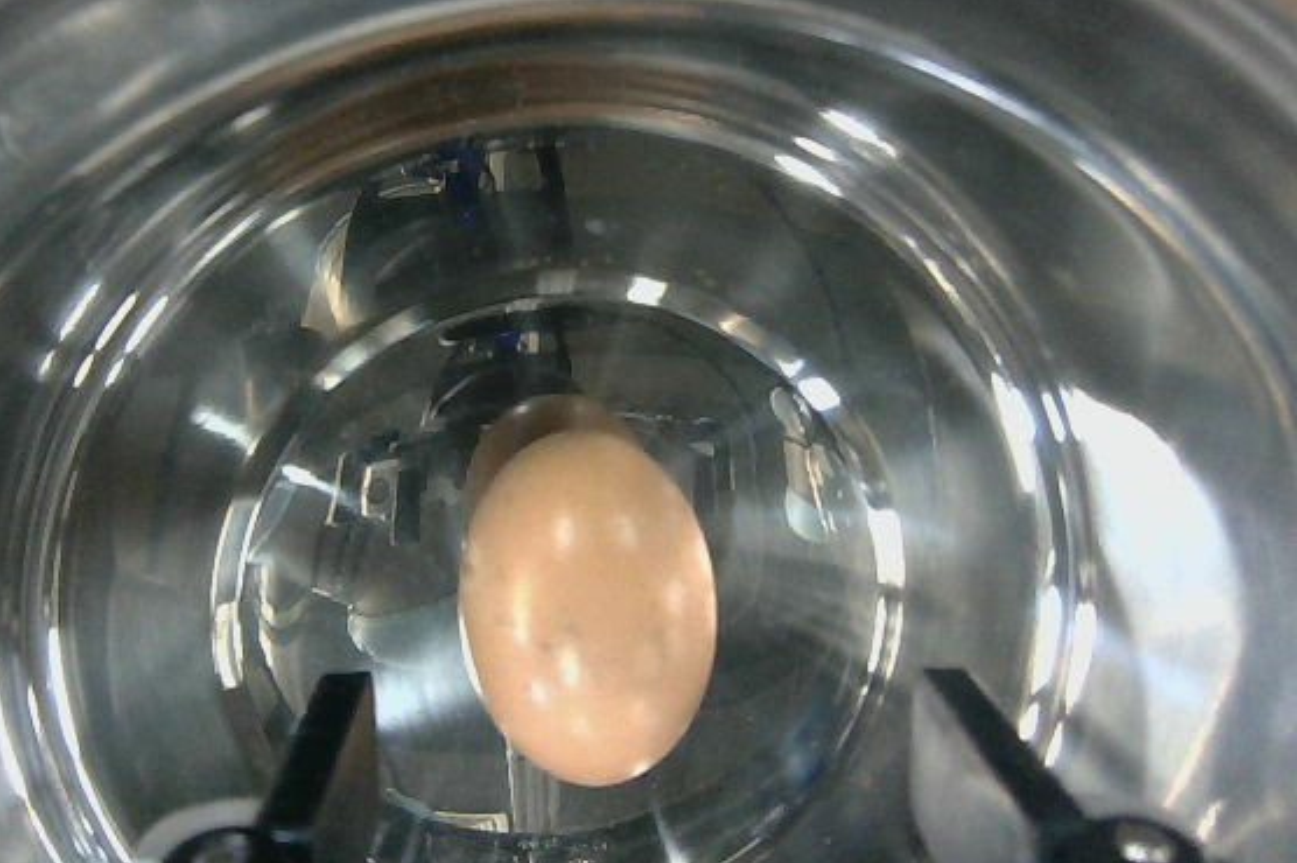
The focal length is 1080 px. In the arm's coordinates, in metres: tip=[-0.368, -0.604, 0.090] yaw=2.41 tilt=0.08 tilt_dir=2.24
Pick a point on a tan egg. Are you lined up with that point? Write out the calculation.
Tan egg: pixel (589, 588)
Spot straight below the gripper: (640, 712)
Offset right in the picture: about -0.009 m
Offset up in the picture: about 0.023 m
Picture right, in the arm's axes = (cos(yaw), sin(yaw)) = (cos(2.41), sin(2.41)) = (-0.744, 0.668)
Picture up, in the arm's axes = (-sin(yaw), cos(yaw)) = (-0.668, -0.744)
Move = offset right * picture right + offset up * picture up = -0.009 * (-0.744, 0.668) + 0.023 * (-0.668, -0.744) = (-0.009, -0.023) m
New position = tip + move = (-0.368, -0.604) + (-0.009, -0.023) = (-0.377, -0.627) m
Length of the move = sqrt((-0.009)^2 + (-0.023)^2) = 0.025 m
Lined up (within 0.02 m)? 0.025 >= 0.02, so no
